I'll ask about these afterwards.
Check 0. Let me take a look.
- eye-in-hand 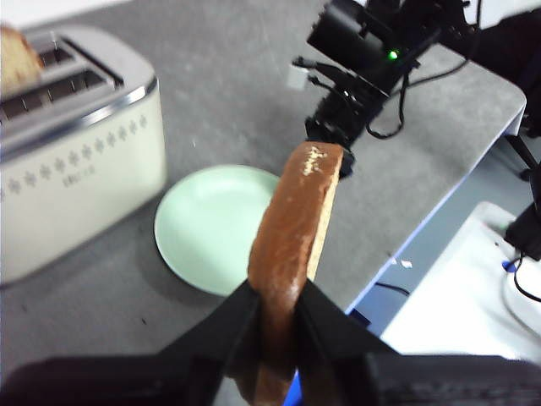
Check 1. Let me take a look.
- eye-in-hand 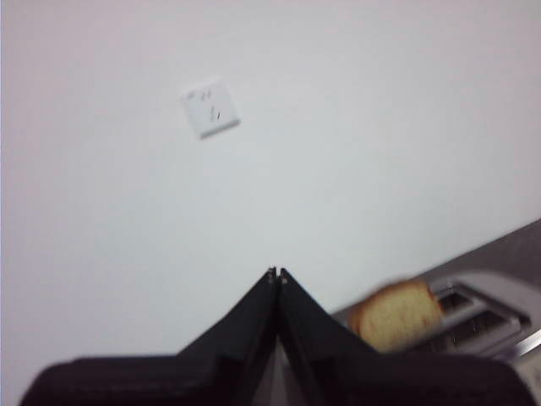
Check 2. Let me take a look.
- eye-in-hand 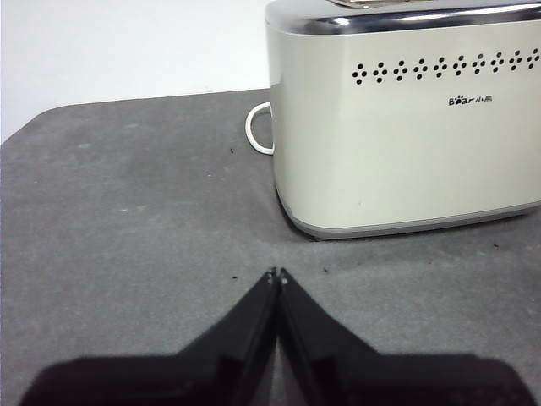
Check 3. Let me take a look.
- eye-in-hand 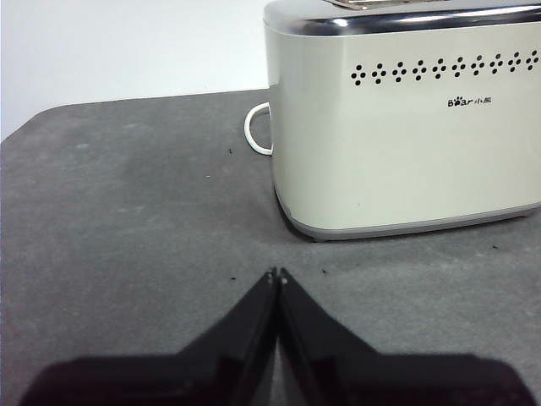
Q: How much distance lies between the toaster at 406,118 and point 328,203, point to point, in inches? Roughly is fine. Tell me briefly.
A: Best guess: 3 inches.
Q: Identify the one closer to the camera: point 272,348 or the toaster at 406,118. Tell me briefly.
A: The nearer one is point 272,348.
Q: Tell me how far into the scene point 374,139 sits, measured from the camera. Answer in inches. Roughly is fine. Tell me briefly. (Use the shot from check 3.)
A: I'd say 11 inches.
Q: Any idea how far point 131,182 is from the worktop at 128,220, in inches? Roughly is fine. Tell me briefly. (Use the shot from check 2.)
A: approx 3 inches
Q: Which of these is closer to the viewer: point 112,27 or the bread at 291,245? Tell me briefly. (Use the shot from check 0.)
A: The bread at 291,245 is closer.
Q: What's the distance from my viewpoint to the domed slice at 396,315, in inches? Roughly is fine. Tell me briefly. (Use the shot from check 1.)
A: Close to 16 inches.
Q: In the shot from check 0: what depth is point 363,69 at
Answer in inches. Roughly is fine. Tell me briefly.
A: About 18 inches.
